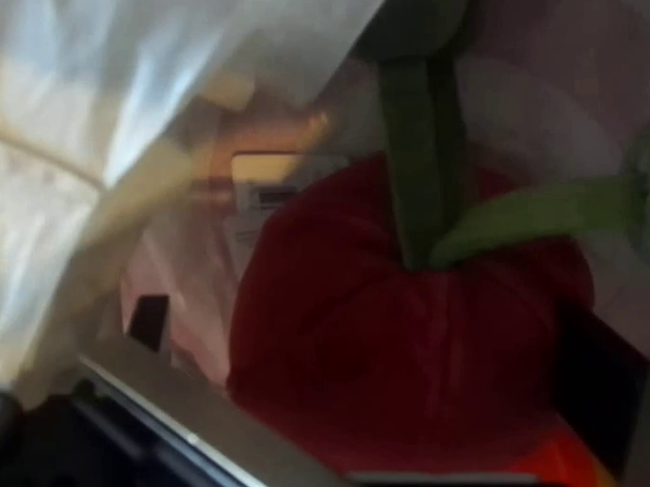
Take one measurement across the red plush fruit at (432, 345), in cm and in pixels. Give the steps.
True size ≈ 7.2 cm
Edges: (249, 264), (551, 398)
Size in the image = sqrt((551 - 249)^2 + (398 - 264)^2) = 330 px
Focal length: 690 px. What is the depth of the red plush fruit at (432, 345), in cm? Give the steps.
Distance = focal length * true size / size in the image = 690 * 7.2 / 330 = 15.1 cm
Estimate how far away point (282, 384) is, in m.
0.153
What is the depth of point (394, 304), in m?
0.148
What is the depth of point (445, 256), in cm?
14.8
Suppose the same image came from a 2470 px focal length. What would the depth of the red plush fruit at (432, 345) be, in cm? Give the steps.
Distance = focal length * true size / size in the image = 2470 * 7.2 / 330 = 53.9 cm
